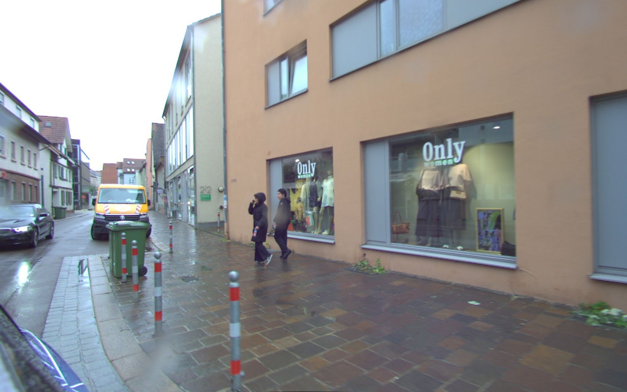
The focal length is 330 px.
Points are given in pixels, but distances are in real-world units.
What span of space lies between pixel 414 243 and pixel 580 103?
322cm

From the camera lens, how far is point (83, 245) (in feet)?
37.4

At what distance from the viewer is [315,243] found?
821cm

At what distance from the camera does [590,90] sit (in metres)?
4.05

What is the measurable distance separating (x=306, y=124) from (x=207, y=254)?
10.0 metres

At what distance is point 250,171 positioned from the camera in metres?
10.7

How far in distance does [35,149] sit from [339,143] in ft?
109

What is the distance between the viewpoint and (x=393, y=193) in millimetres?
6714

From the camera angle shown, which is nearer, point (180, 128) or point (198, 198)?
point (198, 198)

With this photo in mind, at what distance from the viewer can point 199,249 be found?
15.8m

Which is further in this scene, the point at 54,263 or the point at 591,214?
the point at 54,263

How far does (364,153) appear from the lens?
7.07 meters

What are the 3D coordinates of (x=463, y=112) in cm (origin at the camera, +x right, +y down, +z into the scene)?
(253, -130, 530)

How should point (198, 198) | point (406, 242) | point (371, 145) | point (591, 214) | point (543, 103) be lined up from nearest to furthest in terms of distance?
point (591, 214) → point (543, 103) → point (406, 242) → point (371, 145) → point (198, 198)

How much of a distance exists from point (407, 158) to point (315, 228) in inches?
146

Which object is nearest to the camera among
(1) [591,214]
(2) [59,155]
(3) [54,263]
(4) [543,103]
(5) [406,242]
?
(1) [591,214]

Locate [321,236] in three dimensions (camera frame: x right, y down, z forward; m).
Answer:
(0.34, 1.01, 8.24)

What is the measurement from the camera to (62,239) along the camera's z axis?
1303cm

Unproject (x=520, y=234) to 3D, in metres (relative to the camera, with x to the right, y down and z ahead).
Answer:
(3.51, 0.64, 5.41)

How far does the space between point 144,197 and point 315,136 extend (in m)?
9.67

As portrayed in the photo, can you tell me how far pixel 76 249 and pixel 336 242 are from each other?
8589 millimetres

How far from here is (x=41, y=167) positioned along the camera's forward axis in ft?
110

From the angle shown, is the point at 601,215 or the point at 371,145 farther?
the point at 371,145
